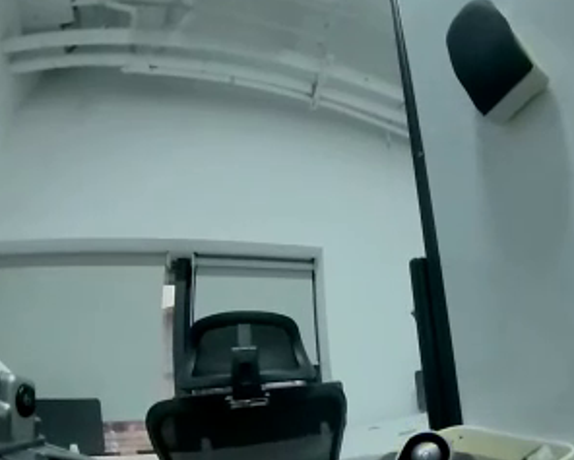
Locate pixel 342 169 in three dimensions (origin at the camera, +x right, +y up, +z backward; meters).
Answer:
(0.366, 0.429, -2.127)

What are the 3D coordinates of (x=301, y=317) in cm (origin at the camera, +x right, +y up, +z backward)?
(6.9, -52.7, -181.1)

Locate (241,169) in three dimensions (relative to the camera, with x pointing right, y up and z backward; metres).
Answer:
(-0.285, 0.369, -1.994)

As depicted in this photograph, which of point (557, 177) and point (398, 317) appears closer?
point (557, 177)

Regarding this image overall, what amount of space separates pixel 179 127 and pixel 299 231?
1.037 m

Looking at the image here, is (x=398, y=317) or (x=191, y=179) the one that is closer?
(x=398, y=317)

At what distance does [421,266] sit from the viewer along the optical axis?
0.263m

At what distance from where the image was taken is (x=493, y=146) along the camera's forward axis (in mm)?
191

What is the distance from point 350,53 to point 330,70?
26.17 inches

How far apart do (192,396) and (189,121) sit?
1810mm

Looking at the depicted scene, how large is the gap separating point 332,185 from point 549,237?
196.0 cm

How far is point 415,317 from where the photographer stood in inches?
10.04

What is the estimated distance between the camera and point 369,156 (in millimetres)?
2226

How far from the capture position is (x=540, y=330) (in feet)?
0.400

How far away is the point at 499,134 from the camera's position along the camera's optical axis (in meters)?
0.186

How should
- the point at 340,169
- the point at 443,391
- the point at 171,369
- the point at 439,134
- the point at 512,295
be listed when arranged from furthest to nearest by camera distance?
the point at 340,169 > the point at 171,369 > the point at 439,134 > the point at 443,391 > the point at 512,295

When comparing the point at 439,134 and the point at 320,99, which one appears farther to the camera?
the point at 320,99

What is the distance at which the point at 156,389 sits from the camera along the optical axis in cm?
156.2

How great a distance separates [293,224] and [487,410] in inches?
69.06

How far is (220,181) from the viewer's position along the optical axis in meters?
1.941

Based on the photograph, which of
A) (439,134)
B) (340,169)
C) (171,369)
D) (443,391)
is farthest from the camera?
(340,169)

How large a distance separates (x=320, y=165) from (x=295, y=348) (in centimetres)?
153.7

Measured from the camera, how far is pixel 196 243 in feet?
5.856
